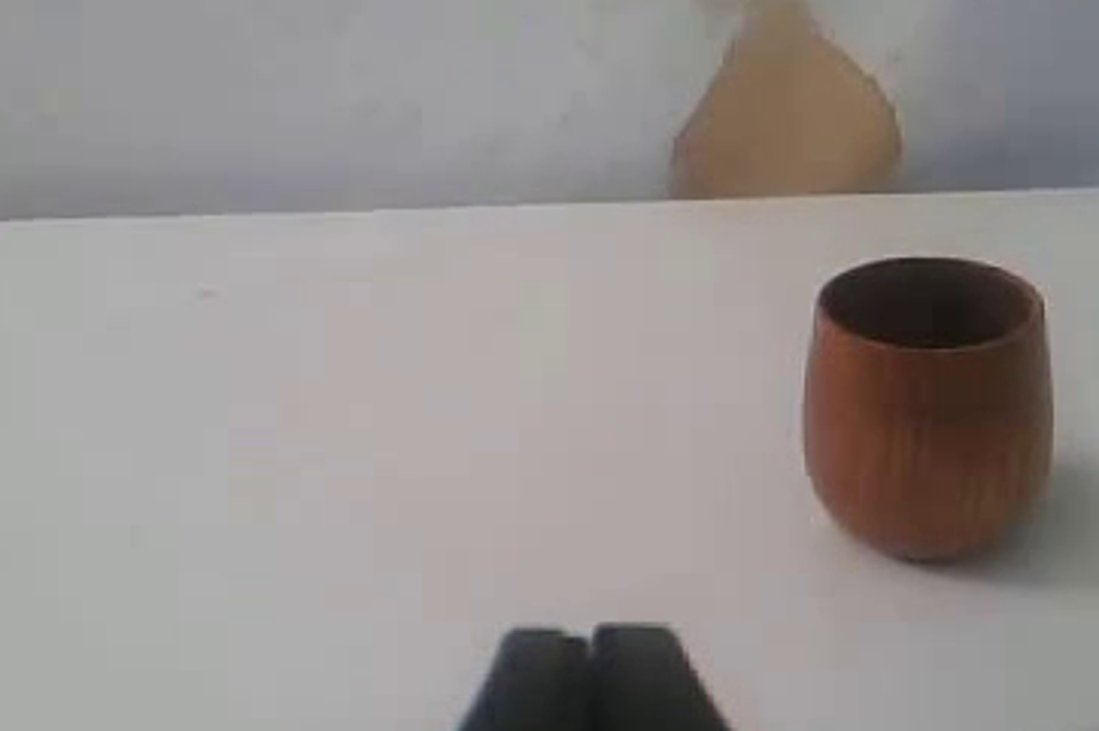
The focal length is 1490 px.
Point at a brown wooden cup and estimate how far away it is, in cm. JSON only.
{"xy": [927, 380], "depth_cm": 41.7}
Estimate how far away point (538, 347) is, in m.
0.610
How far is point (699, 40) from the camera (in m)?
0.740
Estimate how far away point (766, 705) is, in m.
0.401
